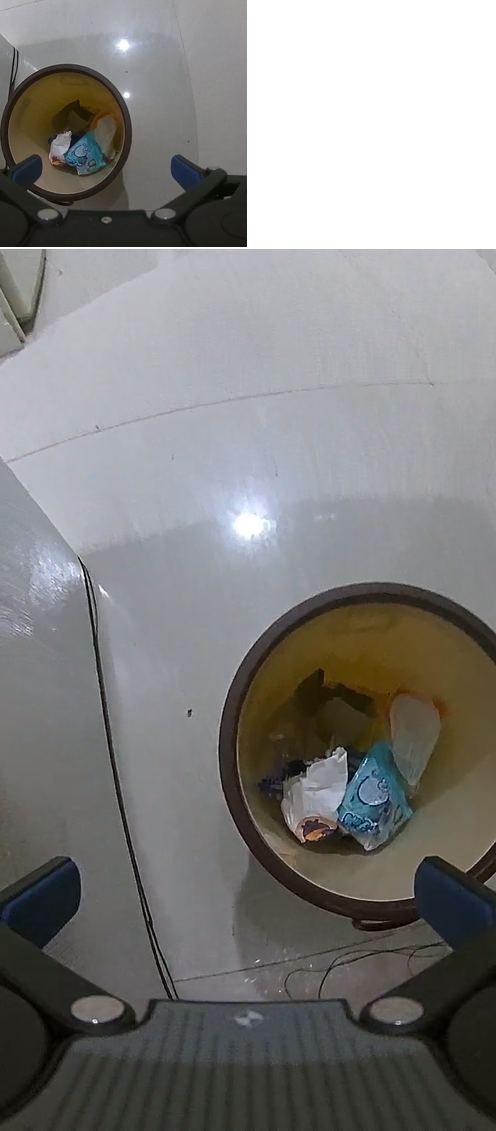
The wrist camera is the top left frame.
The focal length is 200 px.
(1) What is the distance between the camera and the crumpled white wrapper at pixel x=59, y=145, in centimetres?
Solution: 47.1
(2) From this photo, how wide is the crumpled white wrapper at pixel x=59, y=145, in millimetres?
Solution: 46
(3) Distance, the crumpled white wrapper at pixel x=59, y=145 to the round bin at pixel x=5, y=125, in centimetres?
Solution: 15.3
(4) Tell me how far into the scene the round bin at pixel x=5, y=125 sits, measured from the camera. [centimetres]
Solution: 35.7
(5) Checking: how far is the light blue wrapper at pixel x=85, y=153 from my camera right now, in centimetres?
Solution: 46.7
